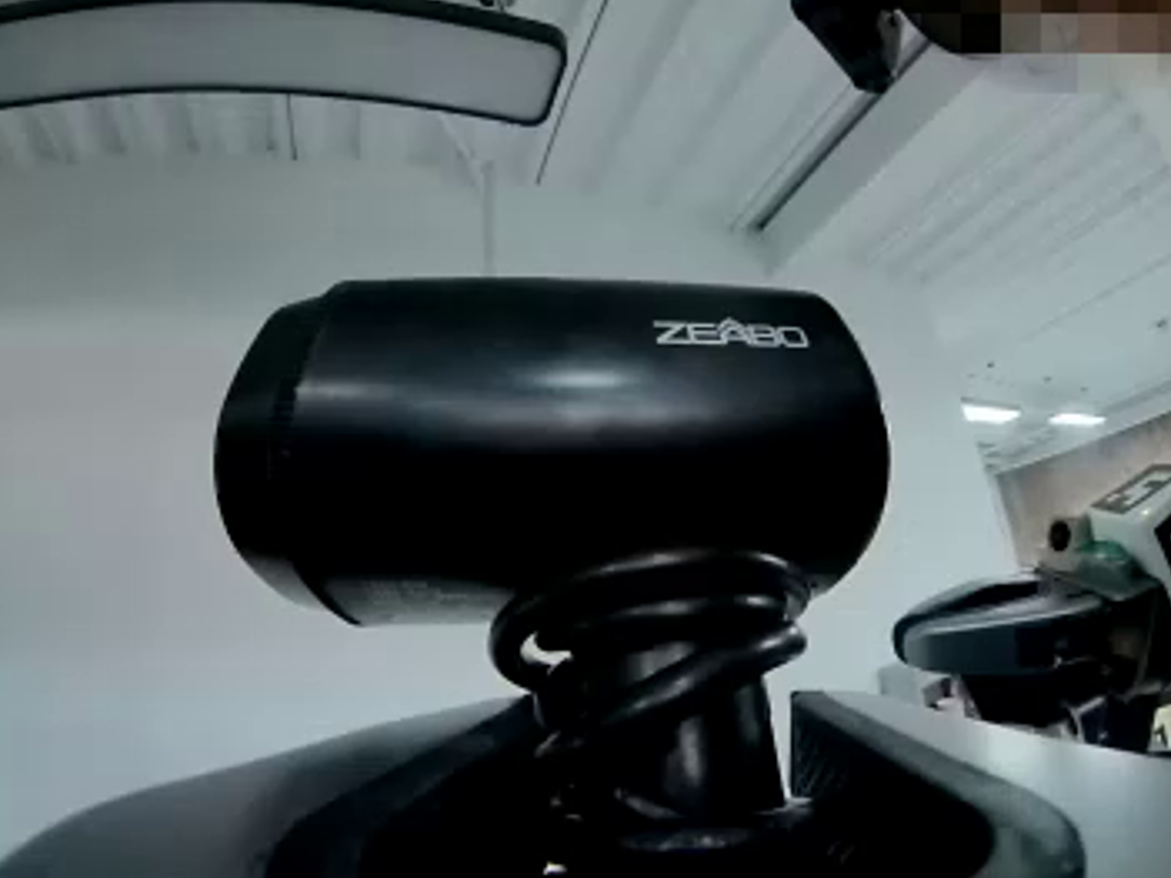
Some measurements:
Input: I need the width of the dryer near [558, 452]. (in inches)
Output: 2.4 inches.
